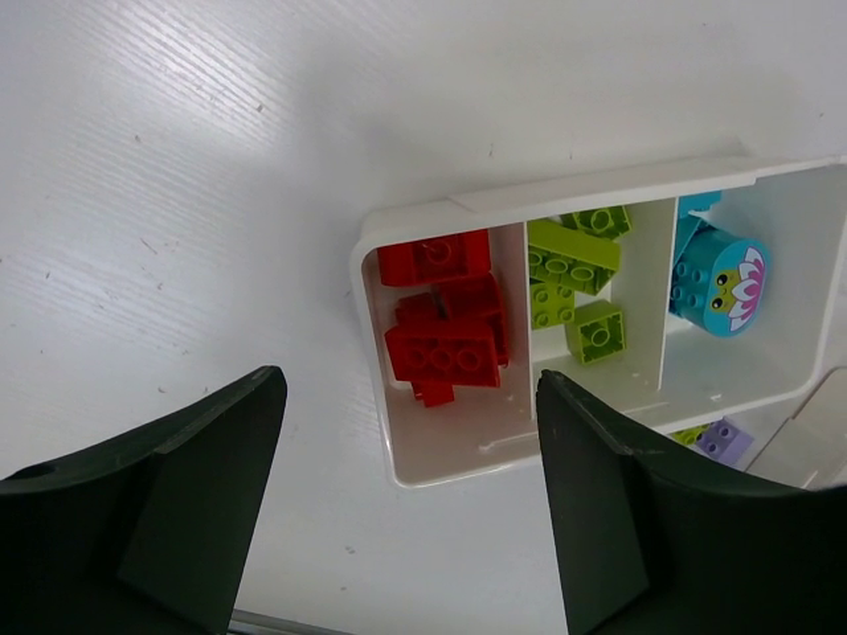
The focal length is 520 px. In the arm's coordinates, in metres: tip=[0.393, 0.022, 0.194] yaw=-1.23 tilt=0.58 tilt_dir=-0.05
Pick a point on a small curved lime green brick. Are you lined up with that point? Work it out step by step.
Small curved lime green brick: at (596, 331)
Where the gripper would land: (364, 294)
Gap right in the picture ~ 0.158 m
Gap up in the picture ~ -0.055 m
Picture right, in the arm's axes = (cos(yaw), sin(yaw)) = (cos(-1.23), sin(-1.23)) = (0.334, -0.942)
Picture up, in the arm's axes = (-sin(yaw), cos(yaw)) = (0.942, 0.334)
Move = gap right * picture right + gap up * picture up = 0.158 * (0.334, -0.942) + (-0.055) * (0.942, 0.334) = (0.001, -0.167) m
Goal = tip + move = (0.393, 0.022) + (0.001, -0.167) = (0.394, -0.145) m
Length of the move = sqrt(0.001**2 + (-0.167)**2) = 0.167 m
Lined up (within 0.02 m)? 0.167 >= 0.02, so no
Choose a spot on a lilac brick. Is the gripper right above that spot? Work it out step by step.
Lilac brick: at (721, 442)
Where the gripper would land: (364, 294)
Gap right in the picture ~ 0.288 m
Gap up in the picture ~ -0.164 m
Picture right, in the arm's axes = (cos(yaw), sin(yaw)) = (cos(-1.23), sin(-1.23)) = (0.334, -0.942)
Picture up, in the arm's axes = (-sin(yaw), cos(yaw)) = (0.942, 0.334)
Move = gap right * picture right + gap up * picture up = 0.288 * (0.334, -0.942) + (-0.164) * (0.942, 0.334) = (-0.058, -0.326) m
Goal = tip + move = (0.393, 0.022) + (-0.058, -0.326) = (0.335, -0.304) m
Length of the move = sqrt((-0.058)**2 + (-0.326)**2) = 0.331 m
Lined up (within 0.02 m)? 0.331 >= 0.02, so no
